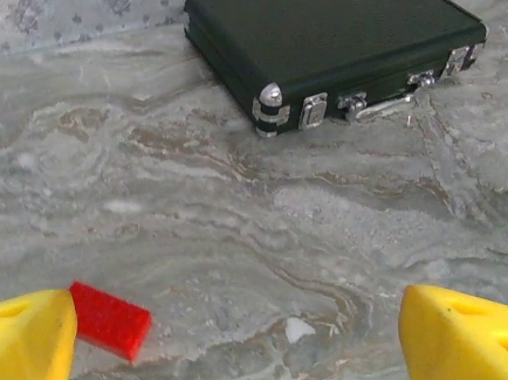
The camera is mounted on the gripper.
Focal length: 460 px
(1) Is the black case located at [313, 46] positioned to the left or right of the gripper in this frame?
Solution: The black case? right.
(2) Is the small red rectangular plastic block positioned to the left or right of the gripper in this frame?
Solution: The small red rectangular plastic block? left.
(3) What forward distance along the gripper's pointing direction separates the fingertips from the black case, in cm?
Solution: Close to 39.7 centimeters.
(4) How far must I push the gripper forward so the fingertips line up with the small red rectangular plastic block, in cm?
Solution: Looks like 16.0 centimeters.
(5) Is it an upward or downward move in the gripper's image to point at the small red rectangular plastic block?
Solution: Should be down.
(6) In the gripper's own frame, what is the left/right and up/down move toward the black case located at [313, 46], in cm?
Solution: Move 8.0 centimeters right and 4.3 centimeters down.
